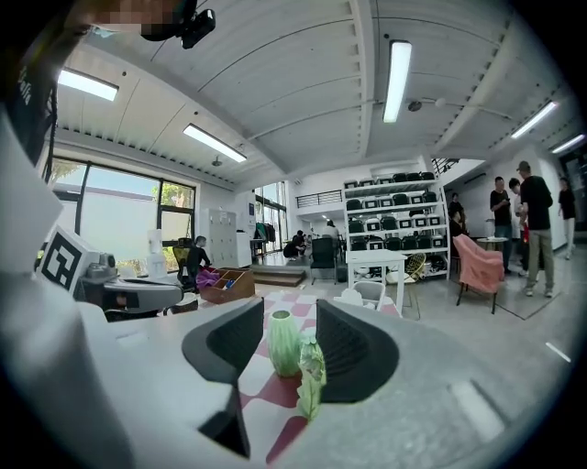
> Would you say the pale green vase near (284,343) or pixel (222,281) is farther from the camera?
Pixel (222,281).
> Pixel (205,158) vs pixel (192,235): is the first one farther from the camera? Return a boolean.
False
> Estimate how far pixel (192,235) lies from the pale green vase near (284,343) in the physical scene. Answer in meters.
3.95 meters.
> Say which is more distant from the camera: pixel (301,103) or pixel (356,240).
Pixel (356,240).
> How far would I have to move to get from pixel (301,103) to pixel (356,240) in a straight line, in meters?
2.48 meters.
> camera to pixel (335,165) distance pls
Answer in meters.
3.01 meters.
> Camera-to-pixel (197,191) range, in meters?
3.20 meters.
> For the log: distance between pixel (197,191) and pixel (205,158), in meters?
0.98 meters.
